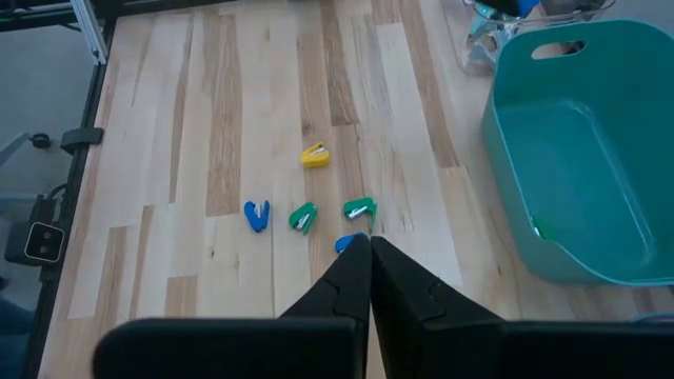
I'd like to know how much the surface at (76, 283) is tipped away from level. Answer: 0°
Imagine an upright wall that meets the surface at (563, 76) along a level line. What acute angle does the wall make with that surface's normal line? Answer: 86°
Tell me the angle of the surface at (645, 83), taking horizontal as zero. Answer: 82°
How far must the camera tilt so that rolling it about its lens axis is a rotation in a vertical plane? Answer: 66°
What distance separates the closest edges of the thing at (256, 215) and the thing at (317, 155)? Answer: 7 cm
